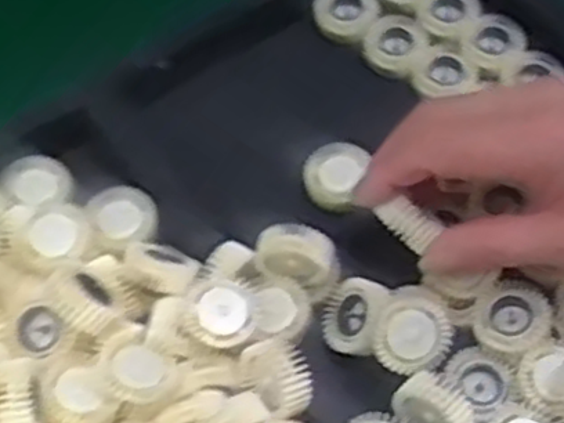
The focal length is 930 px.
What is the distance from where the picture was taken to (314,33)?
46.2cm

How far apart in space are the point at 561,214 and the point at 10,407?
8.38 inches

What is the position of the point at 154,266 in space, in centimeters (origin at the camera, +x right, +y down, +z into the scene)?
(-5.2, 2.2, 38.2)

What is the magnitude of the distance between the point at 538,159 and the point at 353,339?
0.108 metres

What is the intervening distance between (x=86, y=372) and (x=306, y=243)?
100 mm

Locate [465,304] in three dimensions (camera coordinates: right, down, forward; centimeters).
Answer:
(7.6, 3.9, 38.3)

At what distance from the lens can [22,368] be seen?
355 mm

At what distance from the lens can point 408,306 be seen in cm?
36.5

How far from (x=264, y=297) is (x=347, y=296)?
1.35 inches

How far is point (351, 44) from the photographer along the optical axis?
1.494 feet

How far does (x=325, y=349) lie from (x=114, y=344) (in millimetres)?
85

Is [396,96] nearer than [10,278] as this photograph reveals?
No

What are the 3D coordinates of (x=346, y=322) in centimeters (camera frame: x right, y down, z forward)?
(2.7, 4.6, 38.6)

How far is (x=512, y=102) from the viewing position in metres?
0.335

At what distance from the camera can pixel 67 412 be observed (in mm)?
351

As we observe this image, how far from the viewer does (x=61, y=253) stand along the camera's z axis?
1.281ft

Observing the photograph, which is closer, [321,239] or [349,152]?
[321,239]

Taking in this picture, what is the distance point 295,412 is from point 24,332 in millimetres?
111

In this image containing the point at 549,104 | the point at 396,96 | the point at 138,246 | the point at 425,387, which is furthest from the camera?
the point at 396,96

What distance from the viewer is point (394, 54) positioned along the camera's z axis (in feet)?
1.489

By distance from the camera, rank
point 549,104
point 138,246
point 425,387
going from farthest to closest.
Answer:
point 138,246 > point 425,387 > point 549,104

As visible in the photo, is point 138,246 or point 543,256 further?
point 138,246

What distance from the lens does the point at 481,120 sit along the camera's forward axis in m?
0.334
